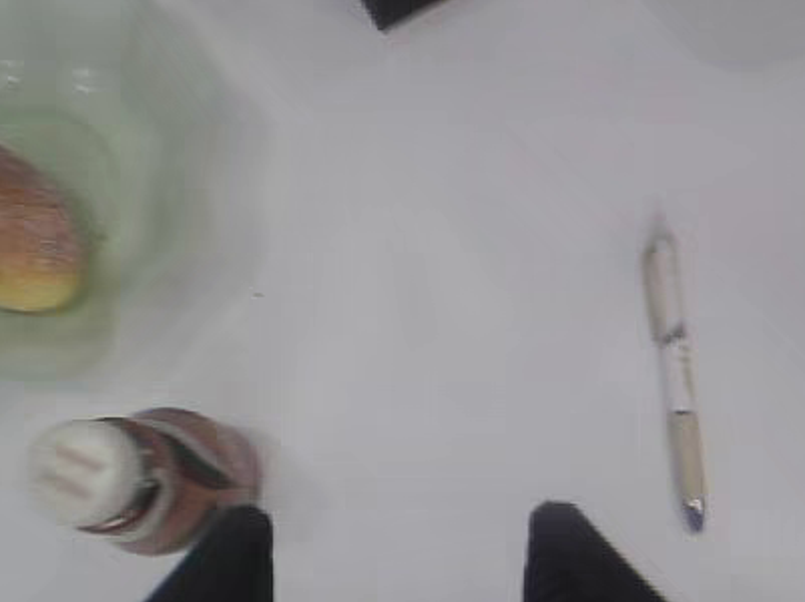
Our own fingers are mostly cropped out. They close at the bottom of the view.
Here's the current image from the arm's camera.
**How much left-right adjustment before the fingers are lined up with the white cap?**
91 millimetres left

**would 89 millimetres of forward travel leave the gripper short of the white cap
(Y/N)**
Y

